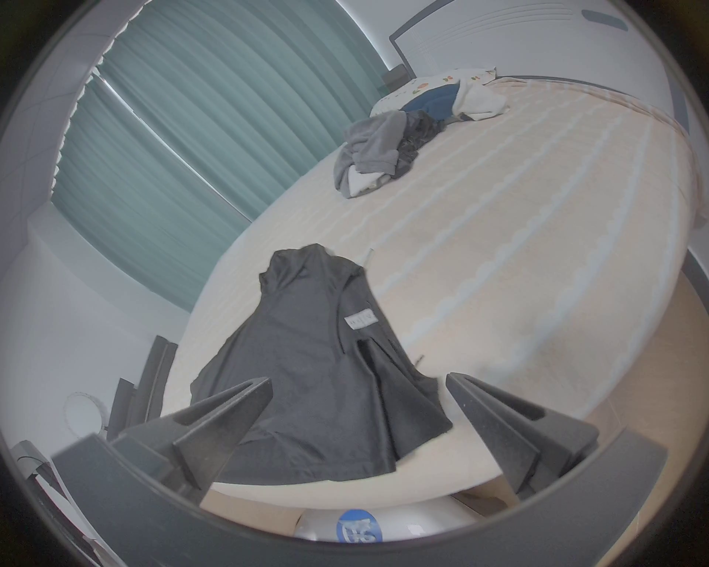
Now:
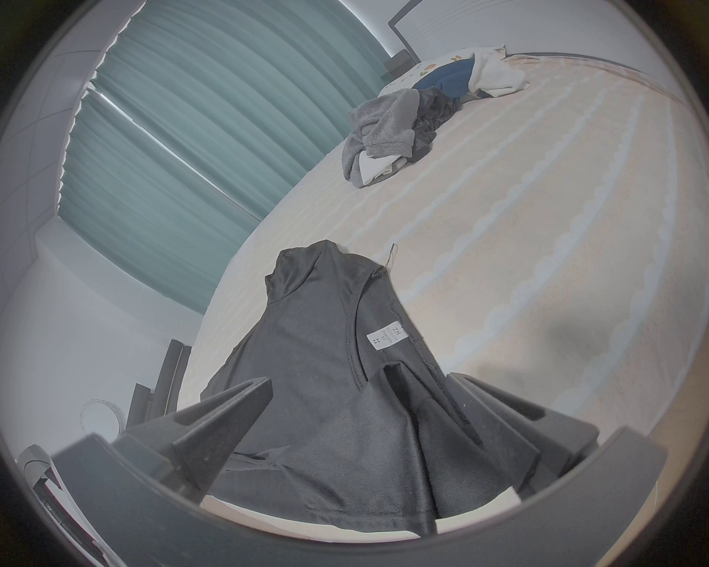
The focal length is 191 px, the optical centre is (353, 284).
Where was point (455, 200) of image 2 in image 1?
[424, 215]
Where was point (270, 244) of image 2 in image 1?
[262, 243]
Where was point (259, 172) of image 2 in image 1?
[253, 173]
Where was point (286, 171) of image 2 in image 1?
[280, 174]
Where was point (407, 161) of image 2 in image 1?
[390, 177]
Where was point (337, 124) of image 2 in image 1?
[332, 132]
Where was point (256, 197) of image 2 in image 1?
[249, 197]
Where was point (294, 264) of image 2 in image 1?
[287, 263]
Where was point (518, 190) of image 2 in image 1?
[475, 208]
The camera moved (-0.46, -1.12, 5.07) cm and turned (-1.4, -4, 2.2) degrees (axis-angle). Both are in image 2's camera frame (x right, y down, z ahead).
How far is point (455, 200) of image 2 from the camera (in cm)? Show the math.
In image 1: (424, 215)
Lens distortion: too large to triangulate
Depth ≈ 20.5 cm
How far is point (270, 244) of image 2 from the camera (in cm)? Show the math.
In image 1: (262, 243)
Lens distortion: too large to triangulate
Depth ≈ 66.8 cm
